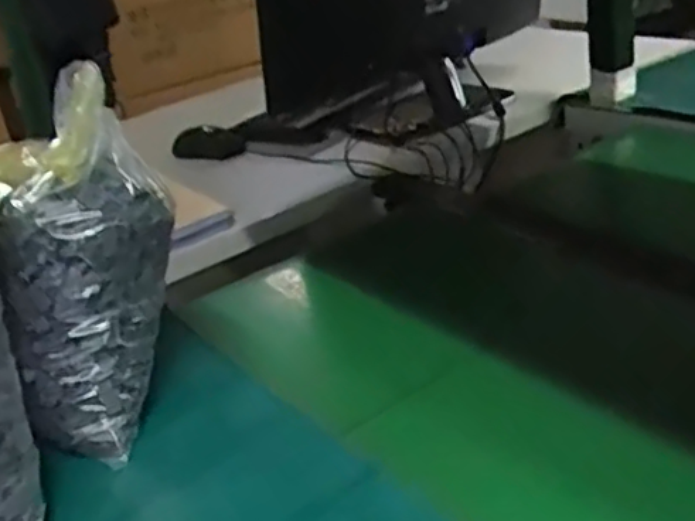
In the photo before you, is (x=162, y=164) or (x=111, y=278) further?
(x=162, y=164)

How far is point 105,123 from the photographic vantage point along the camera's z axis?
1.597 ft

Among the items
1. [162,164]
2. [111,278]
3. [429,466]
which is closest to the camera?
[429,466]

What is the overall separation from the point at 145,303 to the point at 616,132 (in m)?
0.745

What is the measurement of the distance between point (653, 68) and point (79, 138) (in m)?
0.830

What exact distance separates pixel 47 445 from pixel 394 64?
2.296ft

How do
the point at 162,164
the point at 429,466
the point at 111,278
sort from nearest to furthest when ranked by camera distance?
the point at 429,466
the point at 111,278
the point at 162,164

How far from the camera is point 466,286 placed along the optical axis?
34.08 inches

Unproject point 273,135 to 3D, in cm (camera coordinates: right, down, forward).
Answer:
(-9.8, -16.6, 105.9)

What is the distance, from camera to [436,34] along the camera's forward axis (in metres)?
1.109

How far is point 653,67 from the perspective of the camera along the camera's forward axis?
1067 mm

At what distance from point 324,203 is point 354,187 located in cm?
4.2

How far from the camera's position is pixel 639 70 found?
1070 mm

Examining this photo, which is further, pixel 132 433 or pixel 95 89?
pixel 132 433

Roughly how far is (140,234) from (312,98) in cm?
56.3

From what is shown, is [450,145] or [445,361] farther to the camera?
[450,145]

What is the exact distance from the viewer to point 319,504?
453 mm

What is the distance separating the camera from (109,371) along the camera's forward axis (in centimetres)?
52.2

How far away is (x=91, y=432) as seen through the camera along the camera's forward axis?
51.8 cm

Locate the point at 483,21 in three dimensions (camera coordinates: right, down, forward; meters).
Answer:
(0.200, -0.352, 1.182)

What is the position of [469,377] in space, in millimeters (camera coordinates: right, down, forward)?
(79, 76, 522)

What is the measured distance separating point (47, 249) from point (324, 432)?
0.688 feet

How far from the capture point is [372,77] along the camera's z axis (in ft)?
3.442
